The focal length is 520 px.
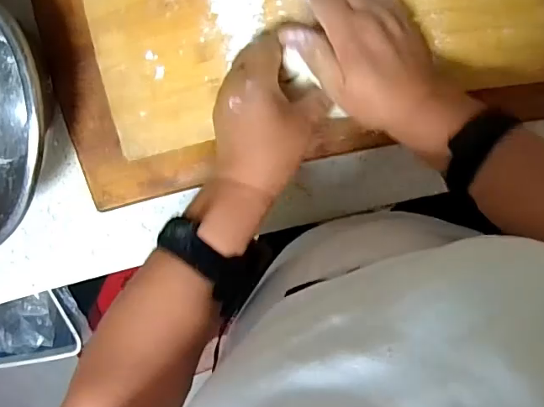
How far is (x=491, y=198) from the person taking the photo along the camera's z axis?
1.162 feet

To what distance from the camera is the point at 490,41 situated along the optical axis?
42.0 cm

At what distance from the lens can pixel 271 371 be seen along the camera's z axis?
23.8 cm

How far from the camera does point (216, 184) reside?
0.361 m

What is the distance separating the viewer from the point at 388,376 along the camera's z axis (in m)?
0.201

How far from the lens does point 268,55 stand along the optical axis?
0.381 metres

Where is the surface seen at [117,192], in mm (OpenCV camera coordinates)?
(-166, -14, 539)

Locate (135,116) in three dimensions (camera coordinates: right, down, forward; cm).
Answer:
(-13.3, -8.6, 48.7)

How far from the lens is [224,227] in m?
0.359

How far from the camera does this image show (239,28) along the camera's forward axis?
44.7cm

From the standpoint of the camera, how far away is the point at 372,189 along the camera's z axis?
1.751ft

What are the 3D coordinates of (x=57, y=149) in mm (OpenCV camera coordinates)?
(-245, -66, 552)
